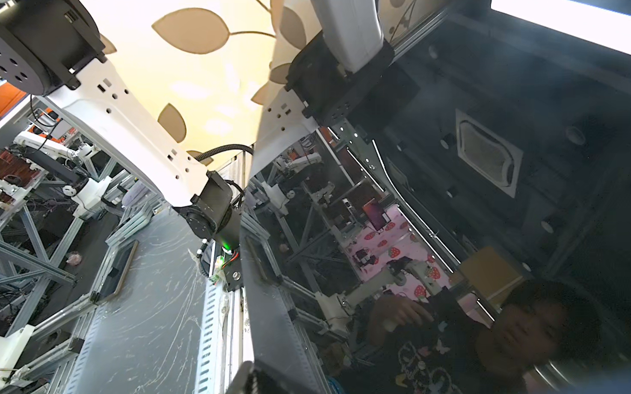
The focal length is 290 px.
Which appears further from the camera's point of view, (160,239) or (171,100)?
(160,239)

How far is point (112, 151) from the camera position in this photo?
0.340 meters

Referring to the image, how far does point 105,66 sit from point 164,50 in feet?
1.171

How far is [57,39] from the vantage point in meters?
0.273

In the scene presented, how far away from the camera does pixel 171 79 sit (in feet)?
2.120

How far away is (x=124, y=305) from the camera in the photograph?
0.625m

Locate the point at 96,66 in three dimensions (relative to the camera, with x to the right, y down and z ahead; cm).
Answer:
(-23.4, -13.0, 29.8)

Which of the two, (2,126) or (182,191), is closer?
(182,191)

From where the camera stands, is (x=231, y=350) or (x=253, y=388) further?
(x=231, y=350)

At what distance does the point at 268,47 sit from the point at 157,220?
0.537m

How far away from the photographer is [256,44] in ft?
2.089

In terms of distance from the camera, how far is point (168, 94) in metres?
0.664

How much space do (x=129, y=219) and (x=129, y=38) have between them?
1.823 feet

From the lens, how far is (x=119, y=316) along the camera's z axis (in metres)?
0.607

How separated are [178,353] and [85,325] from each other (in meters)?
0.399

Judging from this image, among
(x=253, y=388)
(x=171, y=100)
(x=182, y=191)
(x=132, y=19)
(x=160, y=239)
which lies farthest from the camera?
(x=160, y=239)

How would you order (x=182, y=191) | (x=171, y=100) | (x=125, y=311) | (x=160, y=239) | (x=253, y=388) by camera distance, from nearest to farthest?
1. (x=253, y=388)
2. (x=182, y=191)
3. (x=125, y=311)
4. (x=171, y=100)
5. (x=160, y=239)

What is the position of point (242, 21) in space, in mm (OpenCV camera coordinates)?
(-153, -341, 606)

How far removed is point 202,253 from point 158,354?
0.178 m

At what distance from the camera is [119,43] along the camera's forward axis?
1.930 ft

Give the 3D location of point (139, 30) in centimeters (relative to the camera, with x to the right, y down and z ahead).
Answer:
(-36.3, -31.8, 58.3)

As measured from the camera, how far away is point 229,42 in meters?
0.625

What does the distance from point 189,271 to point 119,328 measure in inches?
7.90
